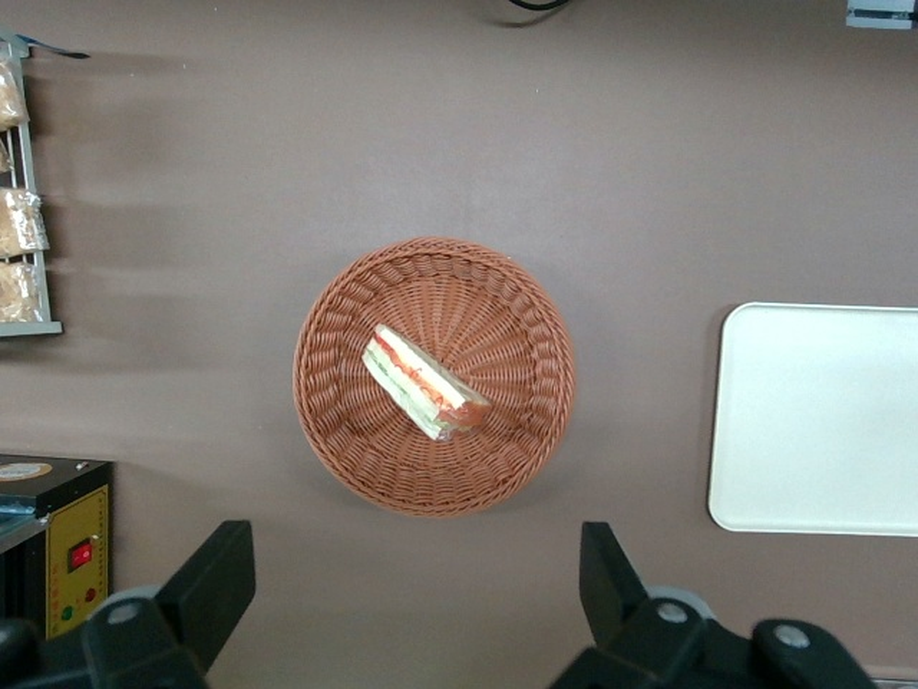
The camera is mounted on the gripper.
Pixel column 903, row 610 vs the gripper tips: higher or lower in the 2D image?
lower

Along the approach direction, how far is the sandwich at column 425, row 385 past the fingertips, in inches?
14.3 inches

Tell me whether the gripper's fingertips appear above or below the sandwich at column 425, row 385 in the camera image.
below

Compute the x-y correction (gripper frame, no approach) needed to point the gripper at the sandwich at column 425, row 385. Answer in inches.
left: 0.8 inches, then down: 1.6 inches

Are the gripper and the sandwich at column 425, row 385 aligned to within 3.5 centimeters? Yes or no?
no

